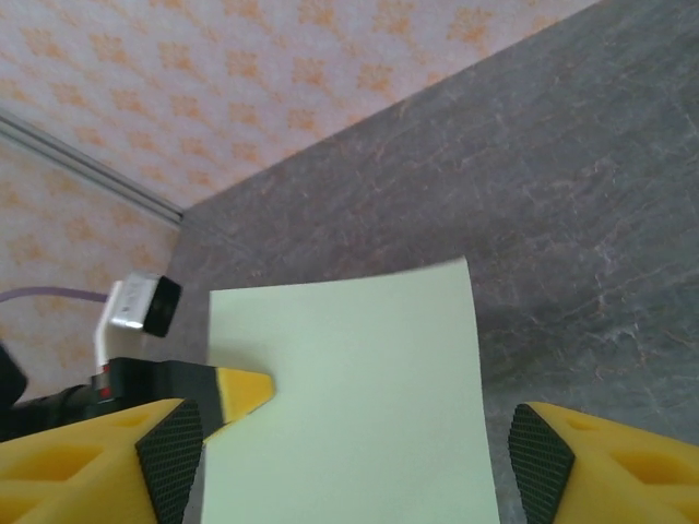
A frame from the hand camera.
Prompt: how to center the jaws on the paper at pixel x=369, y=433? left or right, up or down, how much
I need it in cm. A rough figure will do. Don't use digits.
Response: Right by one centimetre; down by fourteen centimetres

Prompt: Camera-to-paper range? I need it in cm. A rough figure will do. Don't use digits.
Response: Twenty-six centimetres

